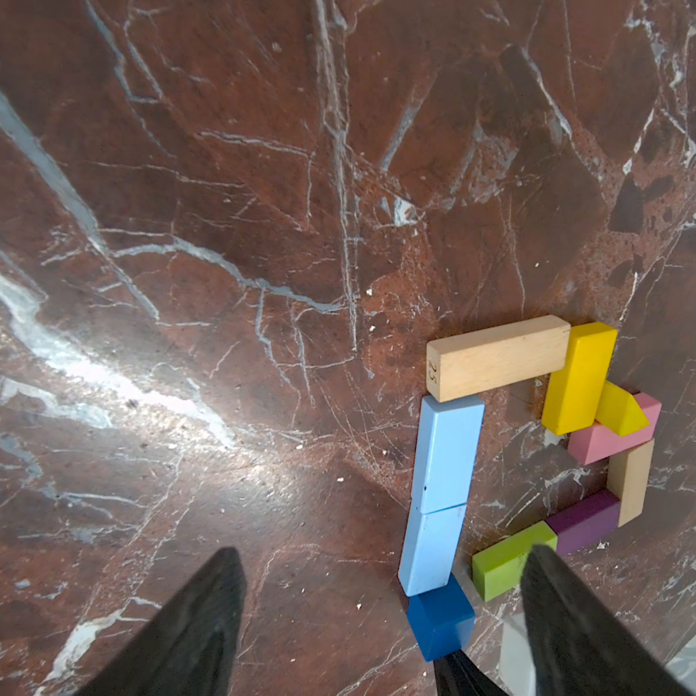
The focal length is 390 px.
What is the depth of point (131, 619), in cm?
18.4
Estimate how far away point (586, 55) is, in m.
0.162
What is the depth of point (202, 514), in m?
0.177
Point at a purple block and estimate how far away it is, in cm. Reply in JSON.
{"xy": [583, 521], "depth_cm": 28.4}
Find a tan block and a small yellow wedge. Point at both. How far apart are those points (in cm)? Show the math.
Tan block: pixel (498, 359), depth ≈ 19.0 cm
Small yellow wedge: pixel (618, 409), depth ≈ 22.6 cm
Difference in the image plane ≈ 8.5 cm
Depth difference = 22.6 - 19.0 = 3.6 cm
Total distance = √(difference in the image plane² + depth difference²) = √(8.5² + 3.6²) = 9.2 cm
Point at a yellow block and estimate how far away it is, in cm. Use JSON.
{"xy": [580, 376], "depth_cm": 21.8}
